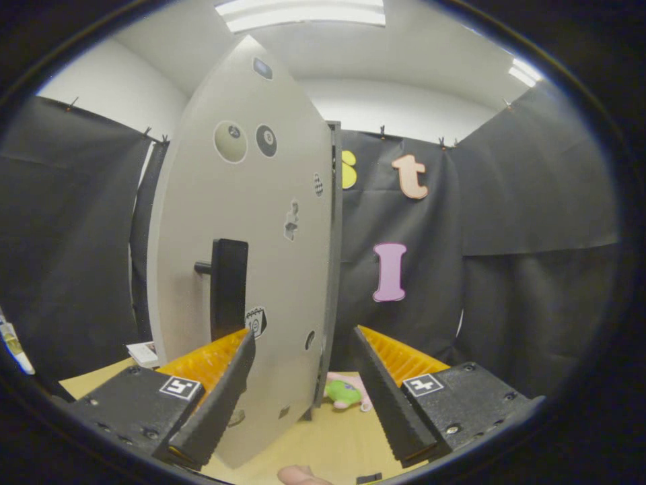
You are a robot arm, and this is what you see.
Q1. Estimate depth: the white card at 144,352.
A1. The camera's distance to the white card at 144,352 comes out to 0.502 metres.

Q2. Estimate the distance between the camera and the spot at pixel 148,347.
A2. As far as I can tell, the spot at pixel 148,347 is 0.546 metres from the camera.

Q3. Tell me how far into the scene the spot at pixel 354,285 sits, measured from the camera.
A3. The range from the camera to the spot at pixel 354,285 is 1.025 metres.

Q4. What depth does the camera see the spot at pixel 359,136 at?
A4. The scene depth at the spot at pixel 359,136 is 1.116 metres.

